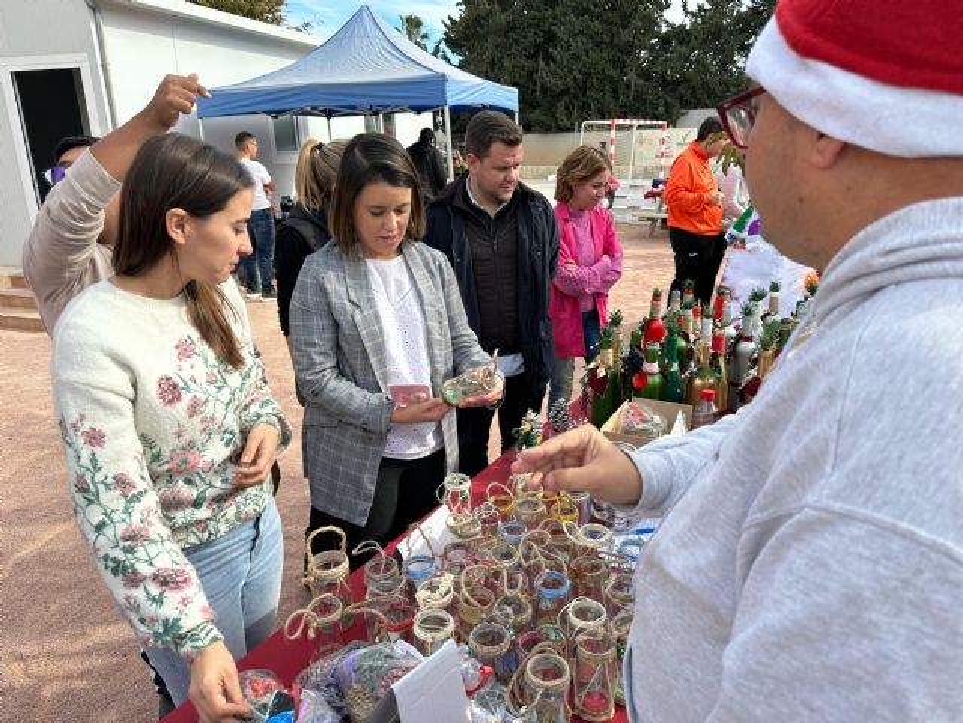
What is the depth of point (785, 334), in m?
2.623
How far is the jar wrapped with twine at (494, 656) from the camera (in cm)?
127.4
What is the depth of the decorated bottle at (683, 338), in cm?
272.9
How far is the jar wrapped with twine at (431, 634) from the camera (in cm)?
126.1
